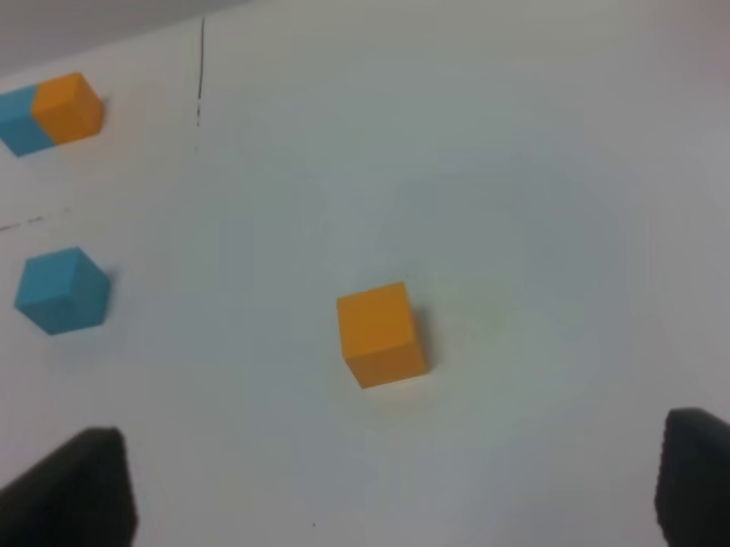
Input: How far apart sideways are the gripper tips and the sky-blue block near <64, 287>, and in what direction in millimetres?
Output: left 169
Input: I need the distance from the fingertips to the orange block near <381, 348>. I need it in millimetres.
Output: 199
Input: How far forward until the jaws are level with the sky-blue block near <64, 287> in millimetres?
Output: 254
